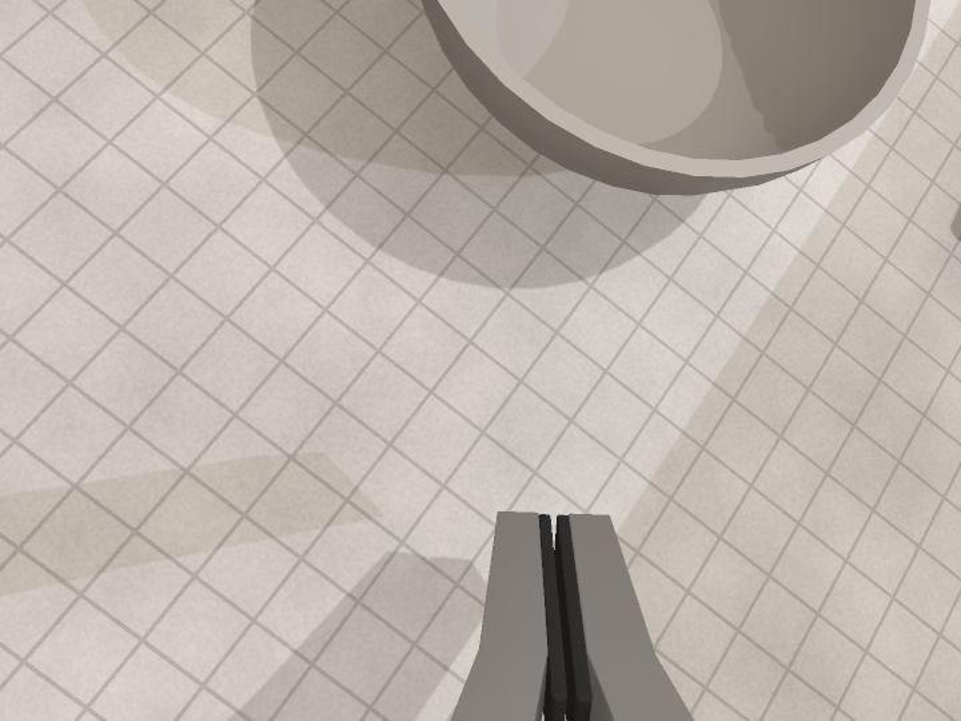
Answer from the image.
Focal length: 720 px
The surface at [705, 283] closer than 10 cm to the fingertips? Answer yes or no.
Yes
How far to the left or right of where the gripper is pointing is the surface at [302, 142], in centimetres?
Left: 4.9 cm
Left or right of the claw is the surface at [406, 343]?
Left
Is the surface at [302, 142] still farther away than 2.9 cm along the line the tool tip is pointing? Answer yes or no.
Yes
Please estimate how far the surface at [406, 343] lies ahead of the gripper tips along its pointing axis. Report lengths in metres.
0.035 m
